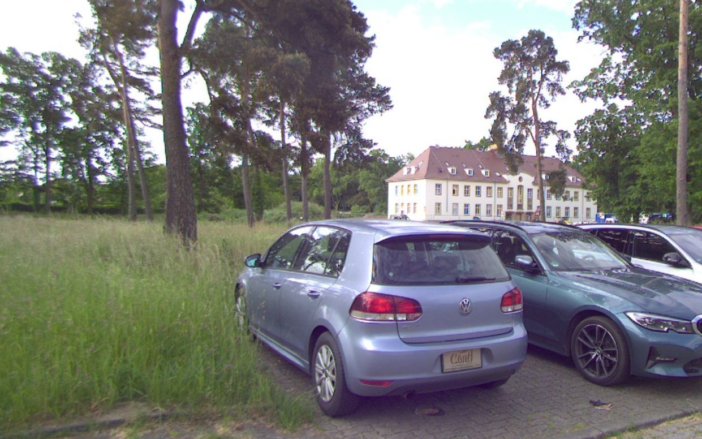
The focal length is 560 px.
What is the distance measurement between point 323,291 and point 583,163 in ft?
243

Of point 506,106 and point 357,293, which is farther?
point 506,106

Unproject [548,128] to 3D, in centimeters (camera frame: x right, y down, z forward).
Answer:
(2159, -957, 5864)

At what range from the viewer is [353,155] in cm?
5312

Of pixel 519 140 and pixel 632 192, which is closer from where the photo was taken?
pixel 519 140

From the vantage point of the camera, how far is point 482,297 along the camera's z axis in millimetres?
4241

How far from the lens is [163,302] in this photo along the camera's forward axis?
514 centimetres

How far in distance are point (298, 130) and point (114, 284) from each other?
4972mm

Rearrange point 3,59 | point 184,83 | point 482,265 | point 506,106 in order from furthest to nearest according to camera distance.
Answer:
1. point 3,59
2. point 506,106
3. point 184,83
4. point 482,265

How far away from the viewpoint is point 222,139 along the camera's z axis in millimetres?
11949

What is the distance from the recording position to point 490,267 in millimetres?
4619

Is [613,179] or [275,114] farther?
[613,179]

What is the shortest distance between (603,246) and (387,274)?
3916mm

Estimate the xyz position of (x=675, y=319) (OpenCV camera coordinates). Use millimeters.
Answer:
(2906, 870, 4689)

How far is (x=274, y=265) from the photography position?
18.8ft

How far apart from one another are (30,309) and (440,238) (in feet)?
10.7

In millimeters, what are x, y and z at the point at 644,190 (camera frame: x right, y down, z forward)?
(37988, -3575, 68110)

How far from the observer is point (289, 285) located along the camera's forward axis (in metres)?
5.04

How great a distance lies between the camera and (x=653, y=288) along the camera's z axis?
5.14m

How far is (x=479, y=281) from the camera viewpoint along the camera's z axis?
168 inches

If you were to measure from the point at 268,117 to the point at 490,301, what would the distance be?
53360 mm

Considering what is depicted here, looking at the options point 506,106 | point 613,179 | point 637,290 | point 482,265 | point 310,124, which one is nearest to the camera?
point 482,265

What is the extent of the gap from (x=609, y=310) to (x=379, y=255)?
92.2 inches
